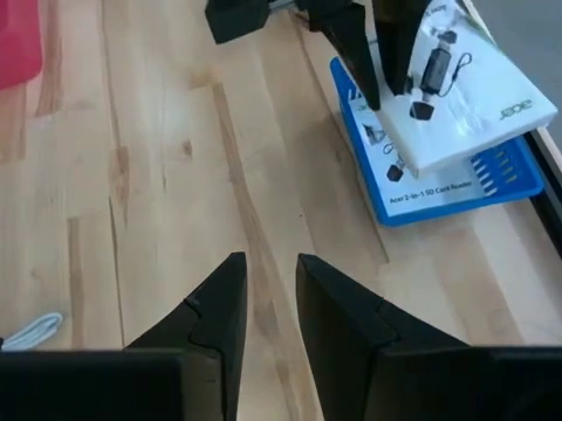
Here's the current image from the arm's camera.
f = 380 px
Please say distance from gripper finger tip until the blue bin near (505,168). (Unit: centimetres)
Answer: About 26.5 cm
